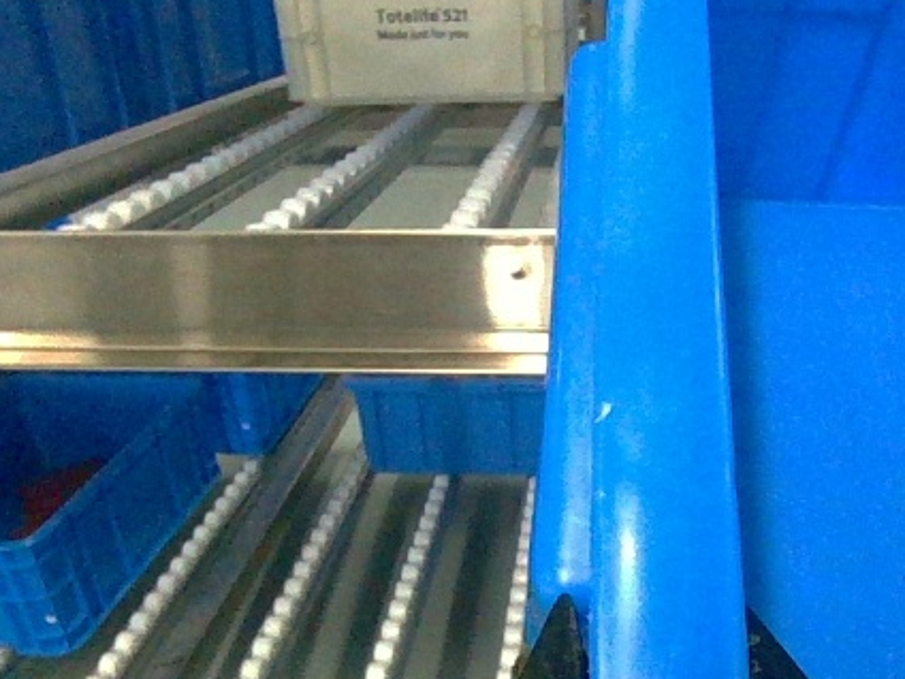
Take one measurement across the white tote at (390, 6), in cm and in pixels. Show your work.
Physical span ≈ 40.6 cm
Opposite edges: (277, 8), (580, 4)
Apparent span = √((580 - 277)² + (8 - 4)²) = 303 px
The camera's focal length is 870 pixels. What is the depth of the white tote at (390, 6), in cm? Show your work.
Depth = focal length · physical span / apparent span = 870 · 40.6 / 303 = 116.6 cm
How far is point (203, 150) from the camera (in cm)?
103.6
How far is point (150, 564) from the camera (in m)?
1.21
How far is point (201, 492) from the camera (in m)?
1.27
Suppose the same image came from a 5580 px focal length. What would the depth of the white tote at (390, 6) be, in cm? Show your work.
Depth = focal length · physical span / apparent span = 5580 · 40.6 / 303 = 747.7 cm
